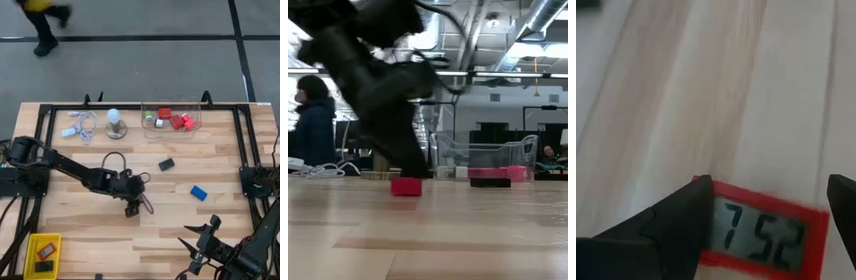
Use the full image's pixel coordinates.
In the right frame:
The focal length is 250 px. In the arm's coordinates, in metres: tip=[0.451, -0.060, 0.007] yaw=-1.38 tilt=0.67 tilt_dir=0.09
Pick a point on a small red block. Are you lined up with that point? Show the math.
Small red block: at (764, 235)
Going straight down, the gripper lands at: (767, 191)
Gap right in the image ≈ -0.005 m
Gap up in the image ≈ -0.020 m
Image right, in the arm's axes = (cos(yaw), sin(yaw)) = (cos(-1.38), sin(-1.38)) = (0.190, -0.982)
Image up, in the arm's axes = (-sin(yaw), cos(yaw)) = (0.982, 0.190)
Move = gap right × image right + gap up × image up = -0.005 × (0.190, -0.982) + (-0.020) × (0.982, 0.190) = (-0.021, 0.001) m
Goal = tip + move = (0.451, -0.060) + (-0.021, 0.001) = (0.430, -0.059) m
Length of the move = √((-0.021)² + 0.001²) = 0.021 m
Lined up (within 0.02 m)? 0.021 ≥ 0.02, so no
